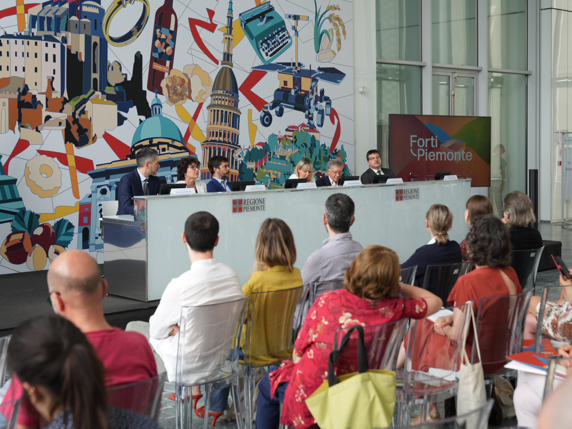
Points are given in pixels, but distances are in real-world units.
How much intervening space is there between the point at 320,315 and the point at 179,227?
10.5ft

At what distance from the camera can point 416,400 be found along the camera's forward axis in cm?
250

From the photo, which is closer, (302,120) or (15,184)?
(15,184)

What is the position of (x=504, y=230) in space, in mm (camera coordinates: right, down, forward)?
(1046, 79, 2854)

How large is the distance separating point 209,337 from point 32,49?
5292mm

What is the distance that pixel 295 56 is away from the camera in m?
9.17

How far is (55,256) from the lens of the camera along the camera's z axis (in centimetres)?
686

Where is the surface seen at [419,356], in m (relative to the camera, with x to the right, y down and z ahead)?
(0.58, 0.62, 2.59)

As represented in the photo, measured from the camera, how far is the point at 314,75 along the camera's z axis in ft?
30.8

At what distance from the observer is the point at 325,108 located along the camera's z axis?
31.2ft

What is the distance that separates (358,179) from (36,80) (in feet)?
12.6

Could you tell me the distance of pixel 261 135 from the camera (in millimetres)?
8794

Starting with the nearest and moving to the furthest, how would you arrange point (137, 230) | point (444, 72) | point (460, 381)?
point (460, 381), point (137, 230), point (444, 72)

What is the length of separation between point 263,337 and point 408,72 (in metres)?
9.10

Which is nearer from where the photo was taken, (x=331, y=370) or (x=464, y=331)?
(x=331, y=370)

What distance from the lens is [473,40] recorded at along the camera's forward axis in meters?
11.9

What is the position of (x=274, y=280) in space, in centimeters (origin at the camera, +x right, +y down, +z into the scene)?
(-6, 32, 289)

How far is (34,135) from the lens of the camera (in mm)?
6643

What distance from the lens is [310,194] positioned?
20.6 feet

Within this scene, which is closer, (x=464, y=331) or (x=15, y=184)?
(x=464, y=331)

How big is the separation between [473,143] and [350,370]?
8.97 meters

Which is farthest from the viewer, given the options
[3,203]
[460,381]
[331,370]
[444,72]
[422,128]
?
[444,72]

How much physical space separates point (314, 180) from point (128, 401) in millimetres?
6883
